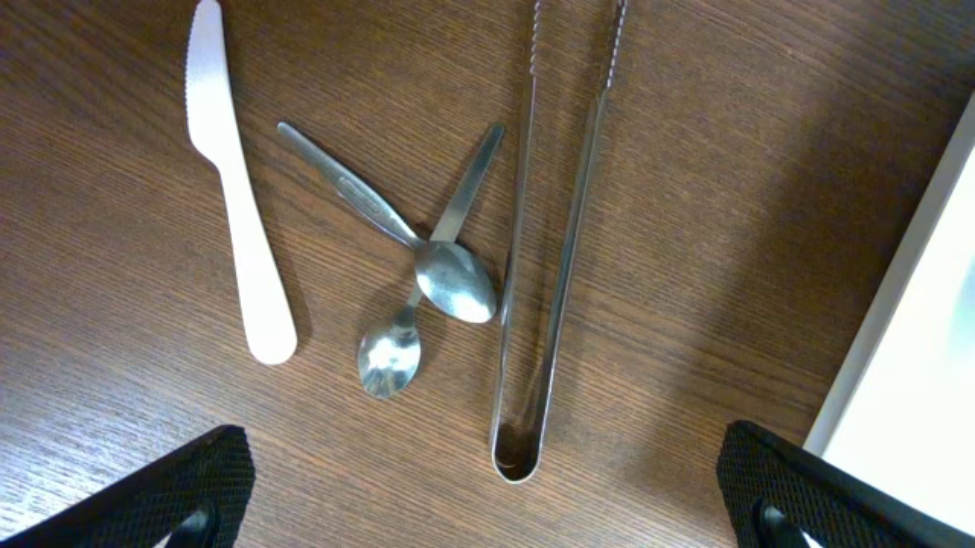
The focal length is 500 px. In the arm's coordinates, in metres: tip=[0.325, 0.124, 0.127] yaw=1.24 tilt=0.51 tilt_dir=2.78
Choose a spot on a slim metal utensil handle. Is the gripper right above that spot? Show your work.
Slim metal utensil handle: pixel (515, 472)
Spot straight below the gripper: (481, 363)
Offset right in the picture ≈ 0.015 m
Offset up in the picture ≈ -0.051 m
Picture right, in the arm's axes = (cos(yaw), sin(yaw)) = (cos(1.24), sin(1.24)) = (0.325, 0.946)
Picture up, in the arm's axes = (-sin(yaw), cos(yaw)) = (-0.946, 0.325)
Move = offset right * picture right + offset up * picture up = 0.015 * (0.325, 0.946) + (-0.051) * (-0.946, 0.325) = (0.053, -0.002) m
New position = tip + move = (0.325, 0.124) + (0.053, -0.002) = (0.378, 0.122) m
Length of the move = sqrt(0.053^2 + (-0.002)^2) = 0.053 m
Lined up (within 0.02 m)? 0.053 >= 0.02, so no
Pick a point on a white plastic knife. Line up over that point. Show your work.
White plastic knife: pixel (265, 311)
Spot straight below the gripper: (481, 363)
Offset right in the picture ≈ -0.099 m
Offset up in the picture ≈ 0.023 m
Picture right, in the arm's axes = (cos(yaw), sin(yaw)) = (cos(1.24), sin(1.24)) = (0.325, 0.946)
Picture up, in the arm's axes = (-sin(yaw), cos(yaw)) = (-0.946, 0.325)
Move = offset right * picture right + offset up * picture up = -0.099 * (0.325, 0.946) + 0.023 * (-0.946, 0.325) = (-0.054, -0.086) m
New position = tip + move = (0.325, 0.124) + (-0.054, -0.086) = (0.271, 0.038) m
Length of the move = sqrt((-0.054)^2 + (-0.086)^2) = 0.102 m
Lined up to begin with (within 0.02 m)? 0.102 >= 0.02, so no
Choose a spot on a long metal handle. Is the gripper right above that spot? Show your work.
Long metal handle: pixel (351, 184)
Spot straight below the gripper: (481, 363)
Offset right in the picture ≈ -0.061 m
Offset up in the picture ≈ 0.083 m
Picture right, in the arm's axes = (cos(yaw), sin(yaw)) = (cos(1.24), sin(1.24)) = (0.325, 0.946)
Picture up, in the arm's axes = (-sin(yaw), cos(yaw)) = (-0.946, 0.325)
Move = offset right * picture right + offset up * picture up = -0.061 * (0.325, 0.946) + 0.083 * (-0.946, 0.325) = (-0.098, -0.031) m
New position = tip + move = (0.325, 0.124) + (-0.098, -0.031) = (0.227, 0.093) m
Length of the move = sqrt((-0.098)^2 + (-0.031)^2) = 0.103 m
Lined up (within 0.02 m)? 0.103 >= 0.02, so no
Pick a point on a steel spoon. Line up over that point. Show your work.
Steel spoon: pixel (451, 276)
Spot straight below the gripper: (481, 363)
Offset right in the picture ≈ -0.014 m
Offset up in the picture ≈ 0.040 m
Picture right, in the arm's axes = (cos(yaw), sin(yaw)) = (cos(1.24), sin(1.24)) = (0.325, 0.946)
Picture up, in the arm's axes = (-sin(yaw), cos(yaw)) = (-0.946, 0.325)
Move = offset right * picture right + offset up * picture up = -0.014 * (0.325, 0.946) + 0.040 * (-0.946, 0.325) = (-0.042, 0.000) m
New position = tip + move = (0.325, 0.124) + (-0.042, 0.000) = (0.283, 0.124) m
Length of the move = sqrt((-0.042)^2 + 0.000^2) = 0.042 m
Lined up to begin with (within 0.02 m)? 0.042 >= 0.02, so no
